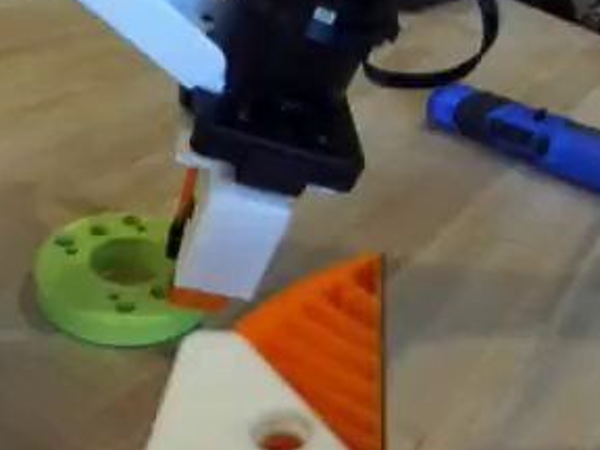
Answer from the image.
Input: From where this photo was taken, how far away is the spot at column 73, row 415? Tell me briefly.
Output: The distance from the camera to the spot at column 73, row 415 is 350 millimeters.
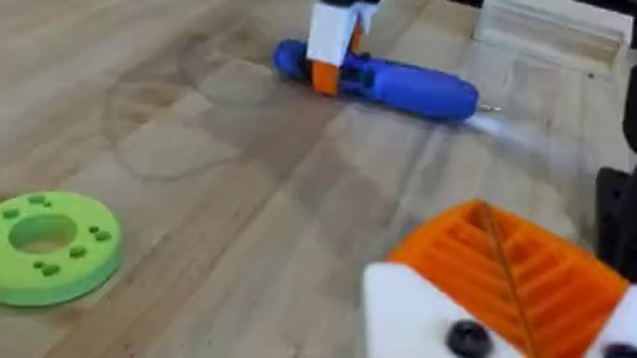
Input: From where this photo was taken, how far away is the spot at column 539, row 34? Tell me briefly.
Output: The distance from the camera to the spot at column 539, row 34 is 799 millimeters.
